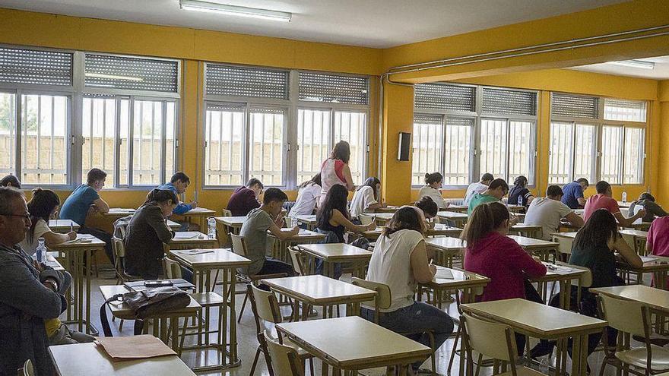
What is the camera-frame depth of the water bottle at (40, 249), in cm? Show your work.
Edge pixels: (40, 238), (40, 263)
Real span parallel to the image plane ~ 17.7 cm
Apparent span = 263 - 238 = 25 px
Focal length ~ 660 px
Depth = focal length * real span / apparent span = 660 * 17.7 / 25 = 467.3 cm
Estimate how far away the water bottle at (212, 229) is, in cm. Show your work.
Edge pixels: (211, 217), (211, 238)
Real span parallel to the image plane ~ 22.1 cm
Apparent span = 238 - 217 = 21 px
Depth = focal length * real span / apparent span = 660 * 22.1 / 21 = 694.6 cm
